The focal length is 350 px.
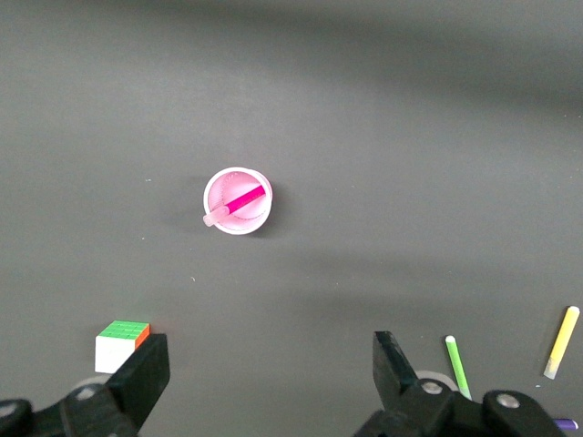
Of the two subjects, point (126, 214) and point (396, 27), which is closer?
point (396, 27)

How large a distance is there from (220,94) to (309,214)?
0.232 metres

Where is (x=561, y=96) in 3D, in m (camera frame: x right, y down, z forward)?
(0.416, -0.195, 0.544)

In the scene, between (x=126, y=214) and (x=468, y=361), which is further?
(x=468, y=361)

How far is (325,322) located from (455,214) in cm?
28.0

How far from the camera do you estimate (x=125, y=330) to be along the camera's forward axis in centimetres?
57.2

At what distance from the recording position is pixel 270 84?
54.0 cm

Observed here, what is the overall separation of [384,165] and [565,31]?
330 mm

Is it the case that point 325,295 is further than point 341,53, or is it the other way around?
point 325,295

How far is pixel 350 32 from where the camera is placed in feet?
1.732

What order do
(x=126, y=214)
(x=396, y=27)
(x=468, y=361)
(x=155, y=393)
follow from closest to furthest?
(x=155, y=393) < (x=396, y=27) < (x=126, y=214) < (x=468, y=361)

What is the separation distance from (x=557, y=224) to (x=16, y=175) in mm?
884

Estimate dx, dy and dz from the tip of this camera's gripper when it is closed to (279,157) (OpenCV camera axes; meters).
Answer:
(-0.013, -0.164, 0.394)

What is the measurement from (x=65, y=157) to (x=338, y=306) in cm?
50.6

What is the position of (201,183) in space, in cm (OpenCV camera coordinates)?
(-14.8, -6.2, 56.5)

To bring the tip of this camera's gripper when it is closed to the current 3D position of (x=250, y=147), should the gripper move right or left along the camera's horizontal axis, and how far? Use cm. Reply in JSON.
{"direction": "left", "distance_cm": 5.8}

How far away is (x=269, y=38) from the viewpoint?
52.9cm

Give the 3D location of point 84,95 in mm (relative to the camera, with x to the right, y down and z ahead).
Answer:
(-325, -197, 542)

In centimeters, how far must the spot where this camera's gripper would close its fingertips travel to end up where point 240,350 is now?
48.3

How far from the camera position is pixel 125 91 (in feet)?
1.775

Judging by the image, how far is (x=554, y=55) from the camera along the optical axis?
1.753 feet

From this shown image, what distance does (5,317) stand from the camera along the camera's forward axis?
0.601 m

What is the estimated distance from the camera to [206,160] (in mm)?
559

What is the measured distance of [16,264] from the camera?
0.586 m

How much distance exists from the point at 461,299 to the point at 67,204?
672 millimetres

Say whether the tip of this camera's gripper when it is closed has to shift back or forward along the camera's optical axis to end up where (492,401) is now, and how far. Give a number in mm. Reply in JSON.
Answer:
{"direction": "back", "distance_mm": 67}

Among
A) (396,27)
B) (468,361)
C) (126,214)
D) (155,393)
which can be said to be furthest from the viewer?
(468,361)
